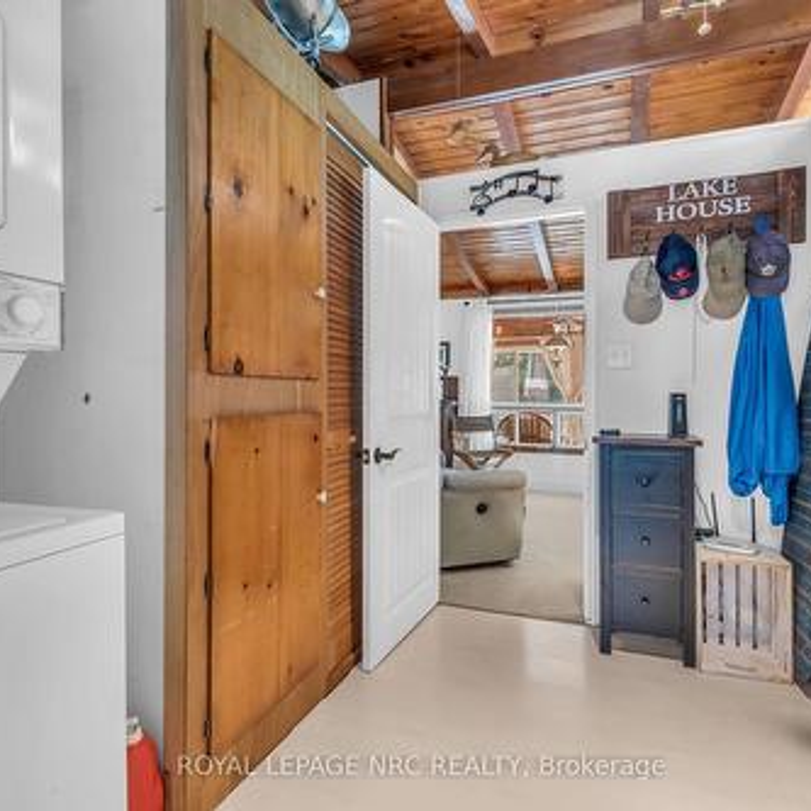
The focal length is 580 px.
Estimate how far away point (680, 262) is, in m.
2.791
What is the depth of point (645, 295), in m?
2.875
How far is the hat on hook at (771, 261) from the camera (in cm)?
259.4
